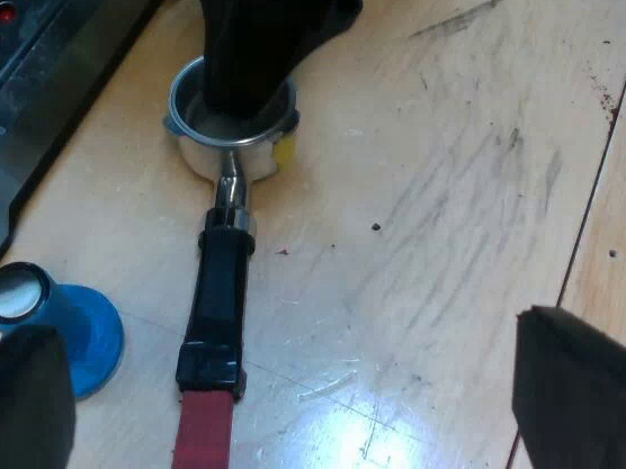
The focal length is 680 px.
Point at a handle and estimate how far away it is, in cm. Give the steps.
Pixel: (212, 350)
Edge pixels: (209, 389), (232, 228)
Size in pixels = √((232 - 209)² + (389 - 228)²) = 163 px
Real size ≈ 7.0 cm
Depth = focal length · real size / size in pixels = 680 · 7.0 / 163 = 29.2 cm
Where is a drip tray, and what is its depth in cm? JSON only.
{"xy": [24, 18], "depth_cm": 31.1}
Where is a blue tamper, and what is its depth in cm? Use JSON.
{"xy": [19, 295], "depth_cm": 24.1}
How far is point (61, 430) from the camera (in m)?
0.115
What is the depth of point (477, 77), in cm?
36.9
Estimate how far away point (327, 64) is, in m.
0.372
